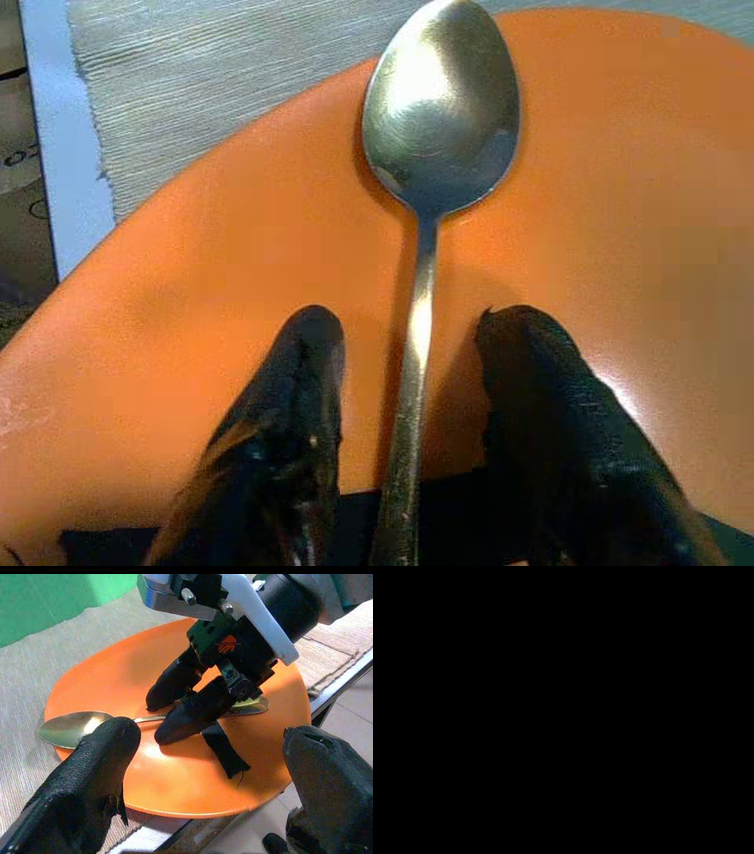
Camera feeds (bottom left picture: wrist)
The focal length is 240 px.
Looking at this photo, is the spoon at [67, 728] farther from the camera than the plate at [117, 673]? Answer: No
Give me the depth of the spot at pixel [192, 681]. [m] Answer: 0.201 meters
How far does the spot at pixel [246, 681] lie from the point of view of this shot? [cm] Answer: 14.0 centimeters
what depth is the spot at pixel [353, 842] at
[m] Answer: 0.062 meters
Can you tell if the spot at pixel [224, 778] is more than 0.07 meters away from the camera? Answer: Yes
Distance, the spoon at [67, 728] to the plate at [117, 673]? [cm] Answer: 8.3 centimeters
